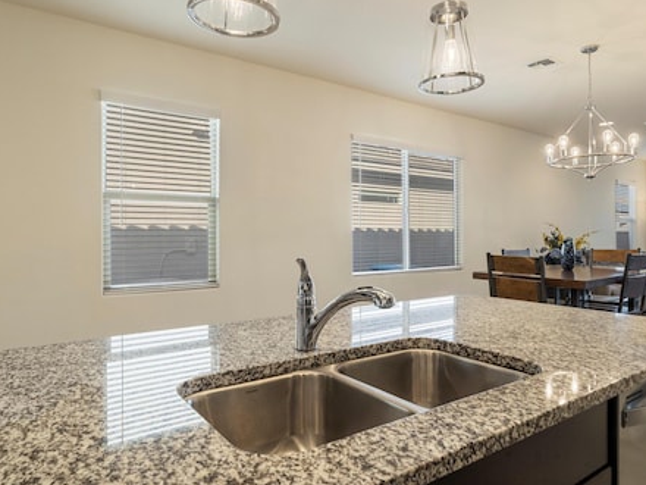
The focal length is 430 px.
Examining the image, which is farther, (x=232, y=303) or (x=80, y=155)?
(x=232, y=303)

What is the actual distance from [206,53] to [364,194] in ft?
6.47

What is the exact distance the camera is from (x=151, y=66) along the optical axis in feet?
10.7

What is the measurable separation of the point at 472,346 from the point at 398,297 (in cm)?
348

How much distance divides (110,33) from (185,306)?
2.05m

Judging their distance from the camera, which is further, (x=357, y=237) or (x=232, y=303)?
(x=357, y=237)

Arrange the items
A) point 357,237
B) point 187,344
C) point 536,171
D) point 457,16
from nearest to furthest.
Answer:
point 187,344 < point 457,16 < point 357,237 < point 536,171

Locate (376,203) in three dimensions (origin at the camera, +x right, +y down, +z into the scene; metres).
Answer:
(0.58, -0.41, 4.58)

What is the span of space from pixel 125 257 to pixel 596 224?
7.36m

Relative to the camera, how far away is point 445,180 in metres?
5.23

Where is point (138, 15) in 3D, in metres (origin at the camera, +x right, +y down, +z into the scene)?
(-1.23, -1.52, 2.92)

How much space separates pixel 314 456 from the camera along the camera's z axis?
0.62 meters

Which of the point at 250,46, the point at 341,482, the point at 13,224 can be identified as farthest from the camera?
the point at 250,46

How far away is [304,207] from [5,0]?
2.51m

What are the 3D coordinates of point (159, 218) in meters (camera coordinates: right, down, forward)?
(-1.24, -0.19, 3.34)

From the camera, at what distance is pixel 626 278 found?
322 cm

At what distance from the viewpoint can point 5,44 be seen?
2794mm

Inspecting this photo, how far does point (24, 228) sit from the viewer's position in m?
2.86

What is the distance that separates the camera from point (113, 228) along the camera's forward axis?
3.18 meters

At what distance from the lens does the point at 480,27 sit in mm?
2987

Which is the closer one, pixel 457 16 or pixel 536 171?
pixel 457 16

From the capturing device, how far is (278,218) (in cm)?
383

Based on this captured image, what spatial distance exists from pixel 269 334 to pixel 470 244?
447 cm
